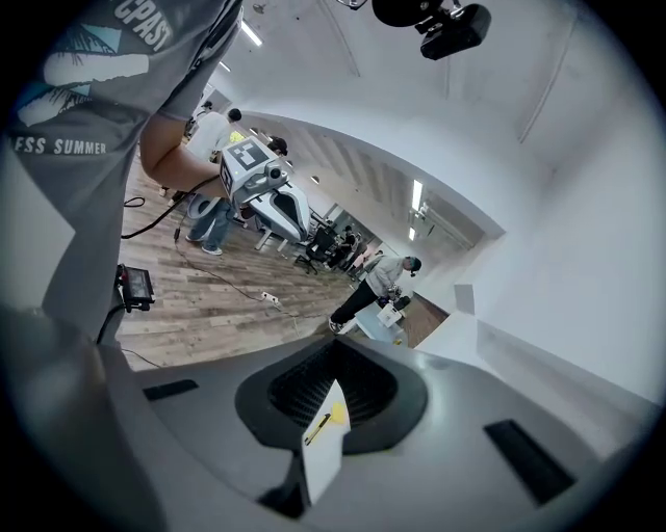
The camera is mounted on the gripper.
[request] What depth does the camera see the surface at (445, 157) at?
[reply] 99 centimetres
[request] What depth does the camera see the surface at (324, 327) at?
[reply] 226 centimetres
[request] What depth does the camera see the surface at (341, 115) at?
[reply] 147 centimetres
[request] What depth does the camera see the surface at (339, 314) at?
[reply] 251 centimetres
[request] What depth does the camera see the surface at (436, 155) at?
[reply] 102 centimetres
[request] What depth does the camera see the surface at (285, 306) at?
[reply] 204 centimetres
